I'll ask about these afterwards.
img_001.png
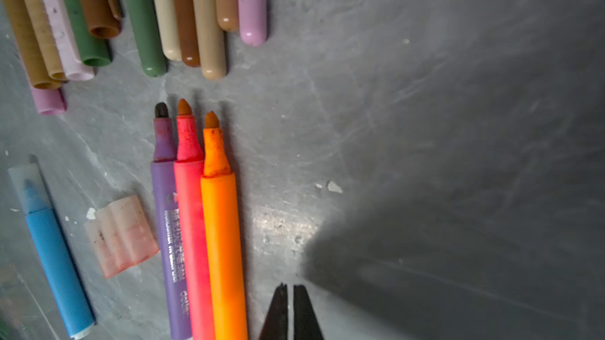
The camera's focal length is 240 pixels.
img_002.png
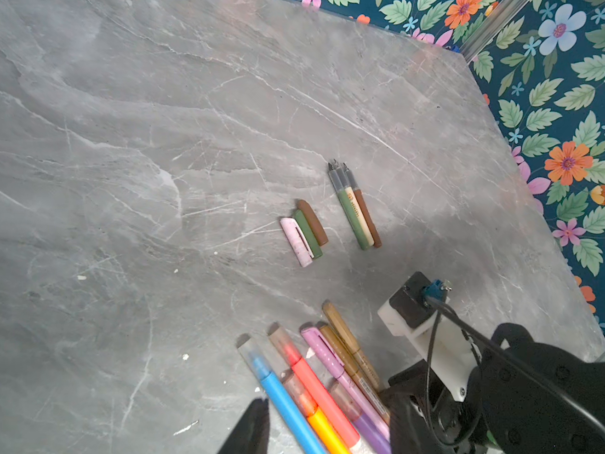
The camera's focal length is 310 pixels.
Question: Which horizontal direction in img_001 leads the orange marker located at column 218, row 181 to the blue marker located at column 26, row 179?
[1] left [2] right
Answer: [1] left

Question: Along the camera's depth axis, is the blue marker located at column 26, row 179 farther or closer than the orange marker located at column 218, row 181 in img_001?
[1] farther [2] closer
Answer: [1] farther

